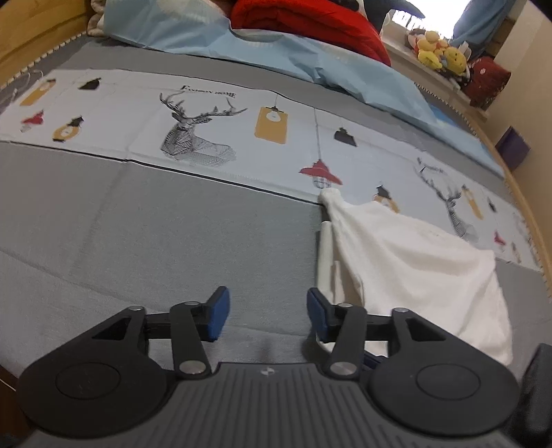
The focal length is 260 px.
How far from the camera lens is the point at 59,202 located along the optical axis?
0.28 m

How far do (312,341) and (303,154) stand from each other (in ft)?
1.08

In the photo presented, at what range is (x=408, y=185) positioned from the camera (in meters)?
0.51

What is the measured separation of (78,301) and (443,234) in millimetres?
625

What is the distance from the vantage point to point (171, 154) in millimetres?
378

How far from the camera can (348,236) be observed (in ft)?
1.10

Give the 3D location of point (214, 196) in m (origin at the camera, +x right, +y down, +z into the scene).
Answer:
(-0.078, -0.048, 0.355)

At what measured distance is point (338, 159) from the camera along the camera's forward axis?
0.49 metres

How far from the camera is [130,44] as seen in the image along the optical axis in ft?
1.90

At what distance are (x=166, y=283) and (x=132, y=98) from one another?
0.41m

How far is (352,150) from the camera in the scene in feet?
1.70

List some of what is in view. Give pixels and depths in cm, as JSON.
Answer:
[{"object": "bed", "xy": [138, 241], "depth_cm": 29.0}, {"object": "red blanket", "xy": [311, 23], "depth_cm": 59.5}, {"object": "white garment", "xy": [414, 262], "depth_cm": 36.0}, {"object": "yellow plush toys", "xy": [437, 54], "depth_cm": 100.6}, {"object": "light blue sheet", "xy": [276, 51], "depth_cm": 65.9}]

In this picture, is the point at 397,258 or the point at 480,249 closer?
the point at 397,258

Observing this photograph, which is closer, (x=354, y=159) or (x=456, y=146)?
(x=354, y=159)

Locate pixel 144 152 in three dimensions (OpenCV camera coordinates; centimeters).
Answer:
(-20.1, -12.6, 36.6)

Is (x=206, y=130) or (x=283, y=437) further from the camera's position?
(x=206, y=130)

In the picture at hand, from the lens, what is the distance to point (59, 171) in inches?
11.89

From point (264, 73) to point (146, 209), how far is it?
0.54m
